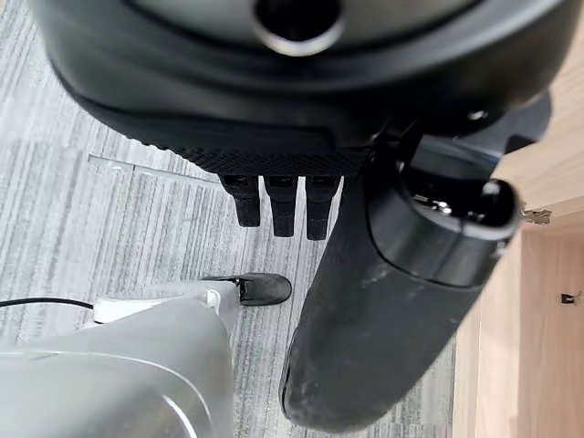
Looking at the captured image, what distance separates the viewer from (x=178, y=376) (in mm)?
90

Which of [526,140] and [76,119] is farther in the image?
[76,119]

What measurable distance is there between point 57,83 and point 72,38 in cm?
70.3

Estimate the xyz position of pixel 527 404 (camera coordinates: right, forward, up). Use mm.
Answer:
(461, 570, -363)

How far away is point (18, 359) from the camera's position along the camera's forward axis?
7.2cm

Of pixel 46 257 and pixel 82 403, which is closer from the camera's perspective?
pixel 82 403

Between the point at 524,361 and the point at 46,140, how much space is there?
1045 mm

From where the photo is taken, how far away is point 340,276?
0.065 metres

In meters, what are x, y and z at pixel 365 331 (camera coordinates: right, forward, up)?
(0.014, 0.064, -0.024)

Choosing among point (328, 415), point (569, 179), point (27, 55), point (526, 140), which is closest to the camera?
point (526, 140)

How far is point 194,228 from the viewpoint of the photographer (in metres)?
0.548

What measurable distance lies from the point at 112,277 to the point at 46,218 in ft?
0.519

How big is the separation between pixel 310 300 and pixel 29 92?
736 mm

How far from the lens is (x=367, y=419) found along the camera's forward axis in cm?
8.0

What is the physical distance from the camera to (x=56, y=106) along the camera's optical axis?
52.0 centimetres

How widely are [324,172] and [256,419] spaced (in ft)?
1.955

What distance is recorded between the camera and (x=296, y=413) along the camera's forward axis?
3.51 inches

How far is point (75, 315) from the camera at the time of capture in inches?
19.20

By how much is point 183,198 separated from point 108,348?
0.502m

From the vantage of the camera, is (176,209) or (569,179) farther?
(176,209)

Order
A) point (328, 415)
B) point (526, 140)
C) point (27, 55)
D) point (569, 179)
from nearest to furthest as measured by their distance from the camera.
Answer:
point (526, 140), point (328, 415), point (569, 179), point (27, 55)

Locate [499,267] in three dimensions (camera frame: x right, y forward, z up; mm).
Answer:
(419, 600, -82)

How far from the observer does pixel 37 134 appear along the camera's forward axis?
0.508m
